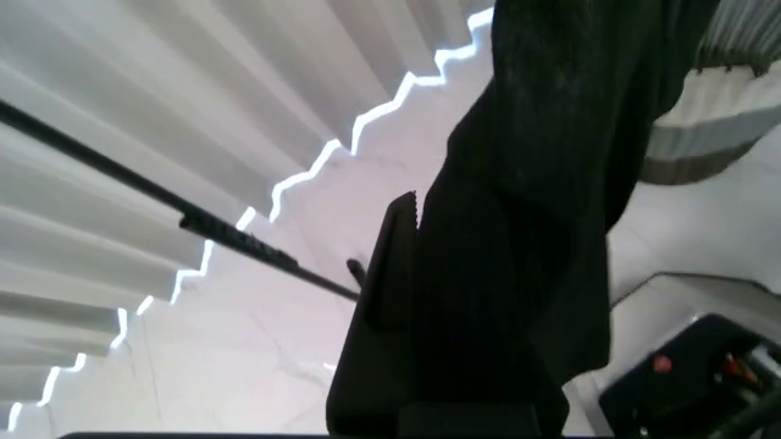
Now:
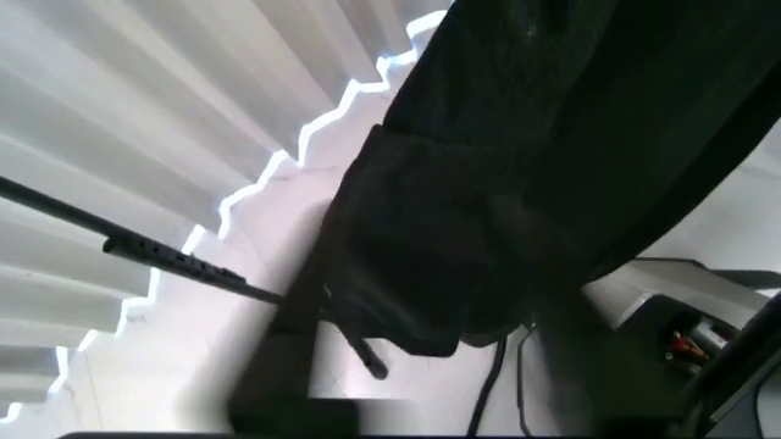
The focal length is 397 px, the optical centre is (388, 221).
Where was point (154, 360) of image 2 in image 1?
[203, 329]
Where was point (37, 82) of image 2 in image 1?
[123, 66]
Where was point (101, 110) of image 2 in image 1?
[174, 93]
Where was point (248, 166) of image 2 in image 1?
[302, 154]
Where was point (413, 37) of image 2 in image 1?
[473, 30]
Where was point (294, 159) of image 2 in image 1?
[347, 148]
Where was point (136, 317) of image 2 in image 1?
[188, 287]
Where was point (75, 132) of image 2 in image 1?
[150, 112]
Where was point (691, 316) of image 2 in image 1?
[748, 340]
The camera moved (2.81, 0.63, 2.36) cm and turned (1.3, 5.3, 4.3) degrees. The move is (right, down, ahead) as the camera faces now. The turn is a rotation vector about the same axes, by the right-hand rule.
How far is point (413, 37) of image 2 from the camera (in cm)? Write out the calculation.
Same point in image 1: (473, 30)
Lens distortion: small
Corrected for the turn = (473, 30) rotated by (-1.3, -5.3, -4.3) degrees = (421, 39)
Disparity in x = 421 - 413 = 8 px, too small to triangulate
Depth by eye: about 141.3 cm
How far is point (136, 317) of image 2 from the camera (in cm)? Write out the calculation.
Same point in image 1: (188, 287)
Lens distortion: small
Corrected for the turn = (188, 287) rotated by (-1.3, -5.3, -4.3) degrees = (145, 317)
Disparity in x = 145 - 136 = 9 px, too small to triangulate
Depth by eye: about 142.8 cm
